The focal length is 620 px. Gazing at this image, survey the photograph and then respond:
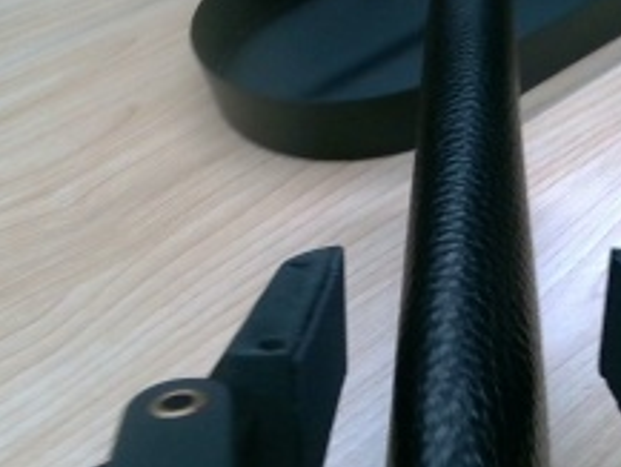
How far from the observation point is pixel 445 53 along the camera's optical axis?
16.8cm

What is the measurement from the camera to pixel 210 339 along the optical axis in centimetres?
21.7

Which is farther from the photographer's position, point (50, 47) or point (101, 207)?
point (50, 47)

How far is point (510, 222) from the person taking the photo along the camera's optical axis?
0.114m

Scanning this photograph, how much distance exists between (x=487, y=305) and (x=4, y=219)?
24.7cm

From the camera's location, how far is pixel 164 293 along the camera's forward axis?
0.236m

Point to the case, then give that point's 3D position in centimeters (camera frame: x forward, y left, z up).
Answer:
(470, 204), at (11.3, -3.0, 0.5)

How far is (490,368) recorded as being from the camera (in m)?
0.085

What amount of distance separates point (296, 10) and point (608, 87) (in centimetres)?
17.6

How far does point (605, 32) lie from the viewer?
267 mm

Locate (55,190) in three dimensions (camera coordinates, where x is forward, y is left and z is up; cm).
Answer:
(29.0, 10.7, 1.8)

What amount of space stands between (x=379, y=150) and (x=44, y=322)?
0.139 meters

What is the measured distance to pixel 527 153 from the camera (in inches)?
9.47

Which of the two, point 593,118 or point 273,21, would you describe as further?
point 273,21

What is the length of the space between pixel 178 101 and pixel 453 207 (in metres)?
0.229

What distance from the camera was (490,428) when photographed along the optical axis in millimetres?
79

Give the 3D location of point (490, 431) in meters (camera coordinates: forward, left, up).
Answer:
(0.079, -0.024, -0.026)

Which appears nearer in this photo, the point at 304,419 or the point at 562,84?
the point at 304,419
